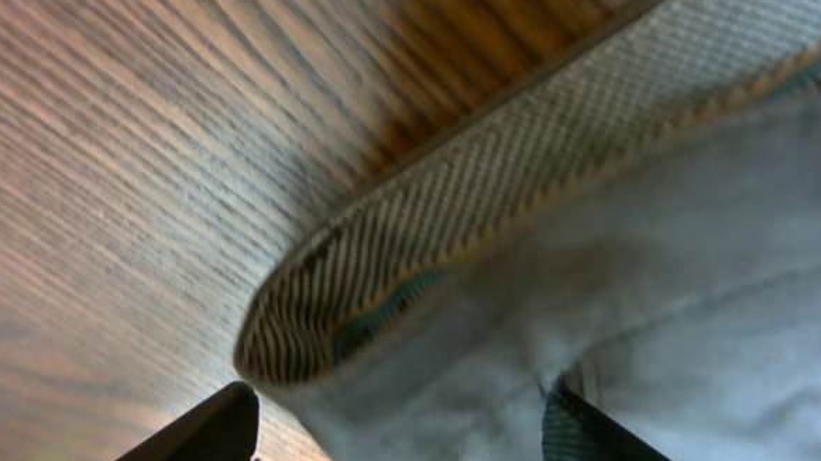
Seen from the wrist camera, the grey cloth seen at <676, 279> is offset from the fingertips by 5.3 cm to the right.
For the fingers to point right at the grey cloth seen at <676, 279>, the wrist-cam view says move up.
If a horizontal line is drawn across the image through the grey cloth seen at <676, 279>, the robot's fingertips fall below it.
